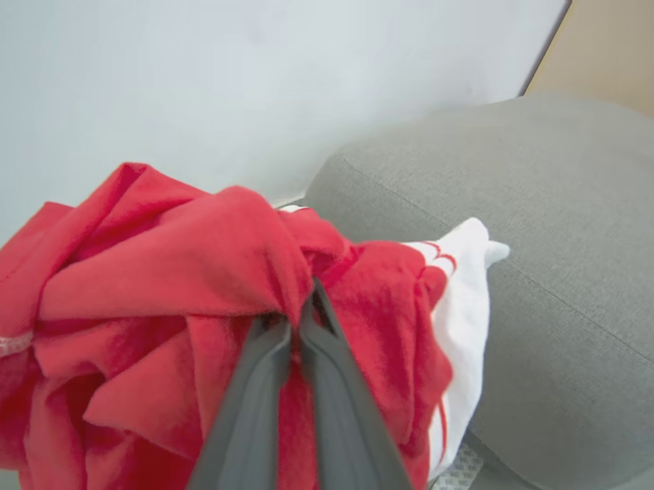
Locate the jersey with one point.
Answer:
[157,271]

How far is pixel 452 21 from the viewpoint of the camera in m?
0.923

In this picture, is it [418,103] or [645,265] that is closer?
[645,265]

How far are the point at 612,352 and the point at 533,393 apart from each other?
89 mm

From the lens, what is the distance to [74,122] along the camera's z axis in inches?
16.95

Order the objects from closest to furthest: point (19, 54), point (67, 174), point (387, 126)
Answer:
1. point (19, 54)
2. point (67, 174)
3. point (387, 126)

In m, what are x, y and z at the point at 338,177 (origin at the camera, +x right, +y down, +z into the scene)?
(0.018, -0.105, 0.527)

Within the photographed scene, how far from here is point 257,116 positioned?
2.143 feet

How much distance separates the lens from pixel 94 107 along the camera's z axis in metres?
0.440

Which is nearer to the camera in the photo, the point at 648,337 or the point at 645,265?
the point at 648,337

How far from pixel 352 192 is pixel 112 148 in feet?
1.242

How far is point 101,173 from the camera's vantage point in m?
0.496

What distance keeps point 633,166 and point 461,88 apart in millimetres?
728

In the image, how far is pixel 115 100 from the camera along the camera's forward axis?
0.455 meters

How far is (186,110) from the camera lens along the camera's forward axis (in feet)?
1.784

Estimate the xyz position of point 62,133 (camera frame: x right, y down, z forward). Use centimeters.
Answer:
(-37.0, -15.8, 42.7)

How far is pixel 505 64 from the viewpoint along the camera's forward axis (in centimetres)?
129.1

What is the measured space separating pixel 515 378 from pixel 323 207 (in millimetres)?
341
